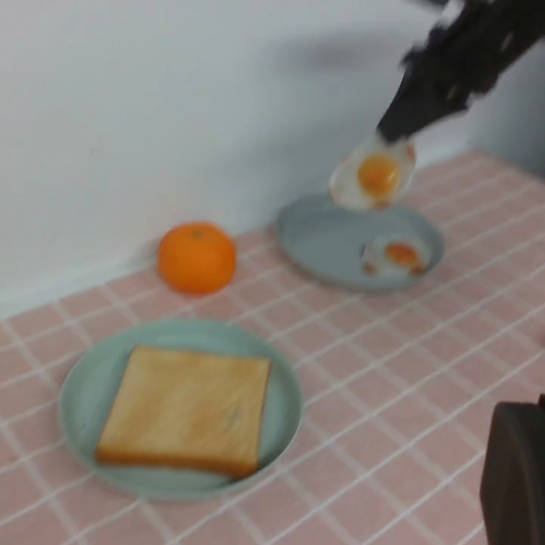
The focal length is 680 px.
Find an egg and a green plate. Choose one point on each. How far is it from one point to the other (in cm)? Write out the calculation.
Egg: at (372, 172), depth: about 61.3 cm
Green plate: at (163, 483), depth: about 49.9 cm
Difference in the image plane: about 29.8 cm
Depth difference = 61.3 - 49.9 = 11.4 cm
Total distance = sqrt(difference in the image plane^2 + depth difference^2) = sqrt(29.8^2 + 11.4^2) = 31.9 cm
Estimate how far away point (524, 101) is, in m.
1.031
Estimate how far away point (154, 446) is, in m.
0.488
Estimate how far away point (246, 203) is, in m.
0.772
